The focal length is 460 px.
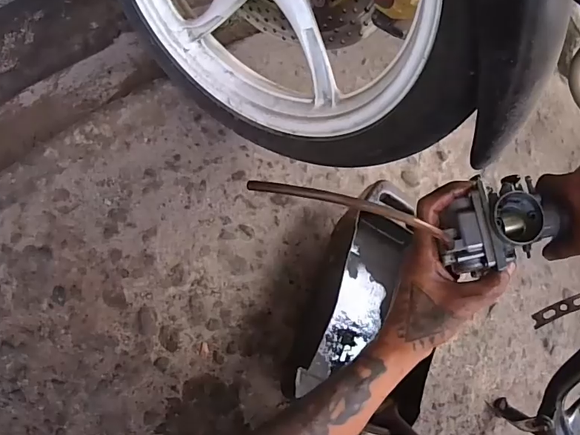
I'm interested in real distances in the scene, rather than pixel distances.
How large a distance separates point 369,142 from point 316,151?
9.3cm

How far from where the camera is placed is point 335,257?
585 mm

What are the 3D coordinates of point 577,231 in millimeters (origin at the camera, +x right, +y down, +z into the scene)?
(228, 10, 314)

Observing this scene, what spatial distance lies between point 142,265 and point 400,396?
378mm

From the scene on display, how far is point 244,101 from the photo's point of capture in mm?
577

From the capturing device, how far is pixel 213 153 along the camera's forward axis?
649 mm

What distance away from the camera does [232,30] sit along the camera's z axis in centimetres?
73.8

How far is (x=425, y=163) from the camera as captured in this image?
30.53 inches

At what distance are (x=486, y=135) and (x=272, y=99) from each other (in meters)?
0.303

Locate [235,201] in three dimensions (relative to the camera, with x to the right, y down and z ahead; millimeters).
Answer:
(-77, -23, 640)

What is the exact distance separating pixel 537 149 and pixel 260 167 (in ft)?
2.073

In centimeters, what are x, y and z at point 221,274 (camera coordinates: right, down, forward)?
(-9.3, 7.5, 60.9)

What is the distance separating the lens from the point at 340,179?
712 mm

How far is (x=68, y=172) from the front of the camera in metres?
0.559

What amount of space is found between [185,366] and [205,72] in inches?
15.02

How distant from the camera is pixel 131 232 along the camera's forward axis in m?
0.578

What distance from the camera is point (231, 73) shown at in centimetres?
58.0
